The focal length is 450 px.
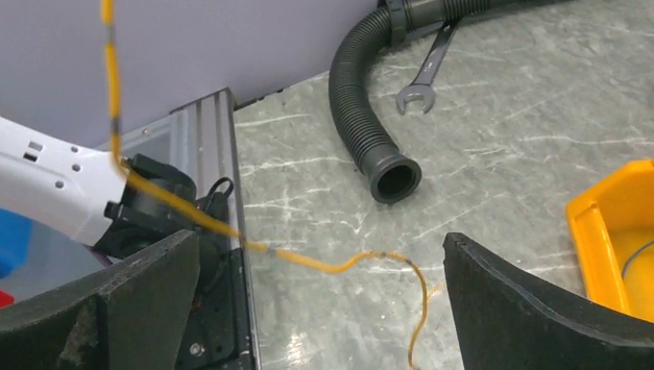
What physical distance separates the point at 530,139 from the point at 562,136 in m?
0.03

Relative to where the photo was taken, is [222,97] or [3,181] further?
[222,97]

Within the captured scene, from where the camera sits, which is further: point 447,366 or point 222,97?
point 222,97

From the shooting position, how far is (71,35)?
0.57 metres

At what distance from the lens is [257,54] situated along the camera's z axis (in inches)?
25.10

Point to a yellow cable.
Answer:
(324, 263)

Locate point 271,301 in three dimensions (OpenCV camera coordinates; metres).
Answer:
(-0.053, 0.113, 0.440)

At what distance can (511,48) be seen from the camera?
53.6cm

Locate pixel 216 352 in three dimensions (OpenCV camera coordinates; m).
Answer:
(-0.101, 0.154, 0.415)

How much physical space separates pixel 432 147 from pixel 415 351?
217 millimetres

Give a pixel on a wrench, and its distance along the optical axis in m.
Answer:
(424, 83), 0.543 m

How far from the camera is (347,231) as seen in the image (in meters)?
0.46

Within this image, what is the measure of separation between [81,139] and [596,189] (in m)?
0.67

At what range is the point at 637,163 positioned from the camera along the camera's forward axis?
0.32 metres

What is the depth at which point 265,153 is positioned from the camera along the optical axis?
566mm

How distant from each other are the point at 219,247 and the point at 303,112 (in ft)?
0.70

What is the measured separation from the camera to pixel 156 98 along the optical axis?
0.66 metres

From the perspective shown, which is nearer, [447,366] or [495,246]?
[447,366]

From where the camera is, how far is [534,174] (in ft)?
1.40
